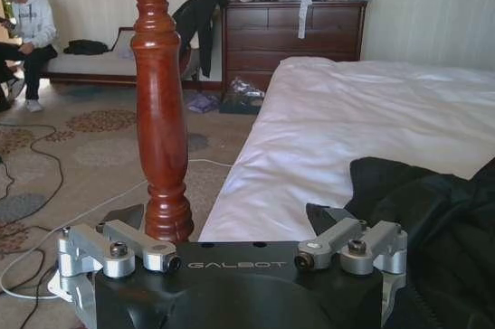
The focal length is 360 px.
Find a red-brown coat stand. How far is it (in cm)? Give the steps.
Position in the image: (159, 79)
Opposite edges: (137, 76), (178, 73)
Size in pixels = sqrt((178 - 137)**2 + (76 - 73)**2) = 41 px
Real size ~ 7.3 cm
Depth = focal length * real size / size in pixels = 360 * 7.3 / 41 = 64.1 cm
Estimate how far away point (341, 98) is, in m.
1.012
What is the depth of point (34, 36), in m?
3.210
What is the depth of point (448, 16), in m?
3.085
